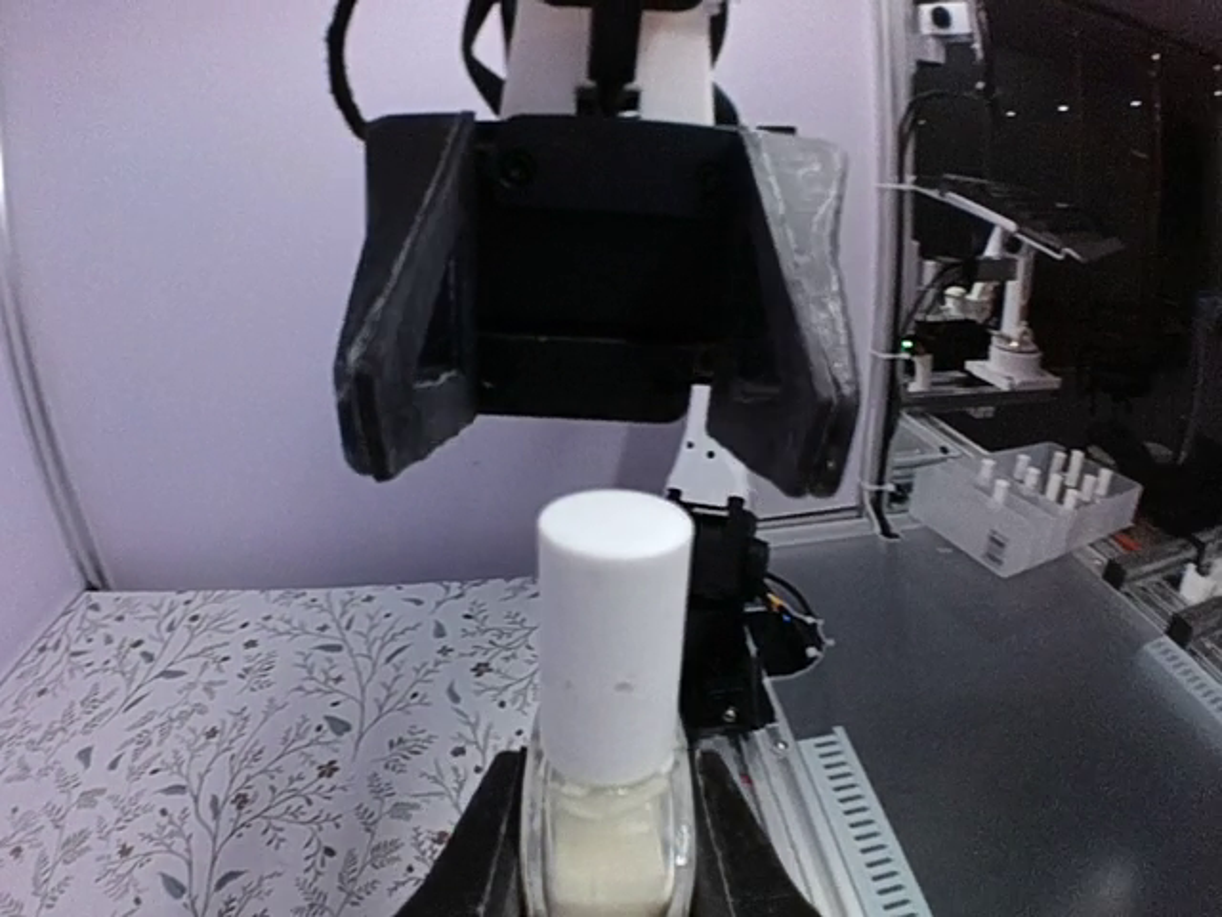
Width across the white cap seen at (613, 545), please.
0.6 inches.

